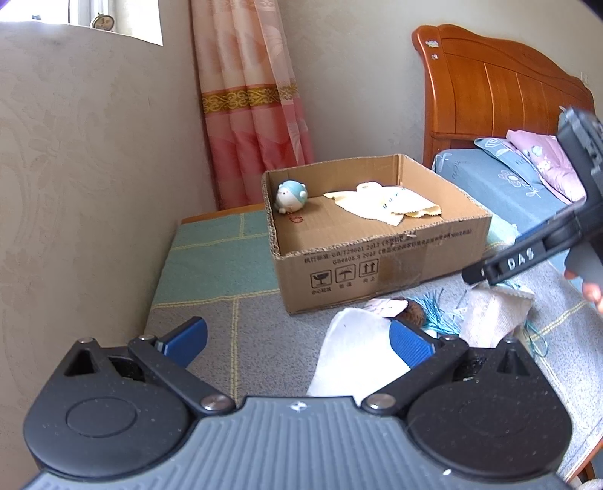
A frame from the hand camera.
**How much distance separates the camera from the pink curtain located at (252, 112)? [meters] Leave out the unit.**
0.756

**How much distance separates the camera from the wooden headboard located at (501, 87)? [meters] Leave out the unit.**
0.958

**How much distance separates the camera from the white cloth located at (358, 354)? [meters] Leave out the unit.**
0.235

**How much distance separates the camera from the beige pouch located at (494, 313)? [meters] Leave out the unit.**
0.196

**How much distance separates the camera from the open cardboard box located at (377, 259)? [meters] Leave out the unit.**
0.267

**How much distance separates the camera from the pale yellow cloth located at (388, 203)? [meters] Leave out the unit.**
0.409

